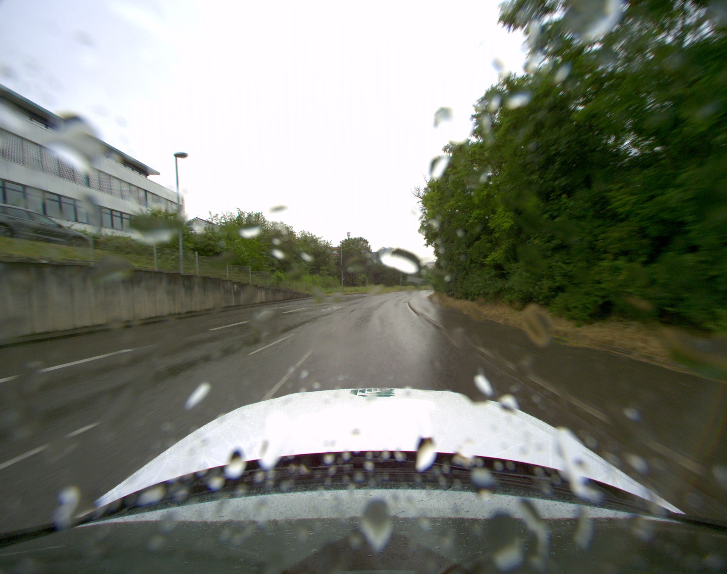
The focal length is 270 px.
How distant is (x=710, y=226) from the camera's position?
4451 mm

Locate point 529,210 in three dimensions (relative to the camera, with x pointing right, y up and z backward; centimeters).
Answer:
(525, 241, -890)

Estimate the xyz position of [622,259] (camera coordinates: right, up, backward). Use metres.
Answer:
(5.76, 0.58, -6.17)

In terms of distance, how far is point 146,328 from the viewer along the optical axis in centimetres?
1012

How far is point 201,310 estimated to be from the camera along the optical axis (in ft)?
48.6

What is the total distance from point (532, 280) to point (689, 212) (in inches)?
175

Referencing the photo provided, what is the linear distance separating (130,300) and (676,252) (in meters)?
16.7

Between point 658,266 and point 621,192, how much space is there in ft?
7.01

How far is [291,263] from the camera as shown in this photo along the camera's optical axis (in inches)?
1320

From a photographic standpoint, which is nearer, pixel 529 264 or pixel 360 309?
pixel 529 264

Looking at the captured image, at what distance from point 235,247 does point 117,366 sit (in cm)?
1274

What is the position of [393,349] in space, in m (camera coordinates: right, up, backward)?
(0.60, -1.50, -6.39)

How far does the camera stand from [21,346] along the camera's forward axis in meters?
7.18

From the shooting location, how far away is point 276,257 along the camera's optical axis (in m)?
33.5

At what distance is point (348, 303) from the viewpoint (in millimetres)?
23213

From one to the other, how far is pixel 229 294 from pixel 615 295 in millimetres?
18180

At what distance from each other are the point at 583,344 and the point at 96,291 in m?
15.0

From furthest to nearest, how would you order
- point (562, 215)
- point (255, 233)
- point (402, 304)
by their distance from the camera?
point (255, 233) > point (402, 304) > point (562, 215)

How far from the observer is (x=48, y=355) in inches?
329

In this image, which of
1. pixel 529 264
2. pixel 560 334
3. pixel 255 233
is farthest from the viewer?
pixel 255 233

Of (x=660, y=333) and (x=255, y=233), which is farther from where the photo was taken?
(x=255, y=233)

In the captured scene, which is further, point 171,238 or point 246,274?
point 246,274

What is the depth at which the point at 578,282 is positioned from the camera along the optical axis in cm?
792
